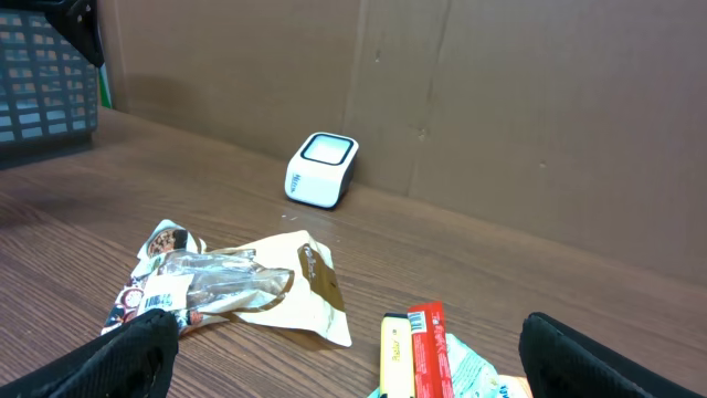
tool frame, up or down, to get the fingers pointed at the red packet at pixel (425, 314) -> down
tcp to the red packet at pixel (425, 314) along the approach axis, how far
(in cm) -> approx. 18.2 centimetres
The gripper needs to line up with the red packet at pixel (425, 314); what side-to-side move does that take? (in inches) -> right by 2.7 inches
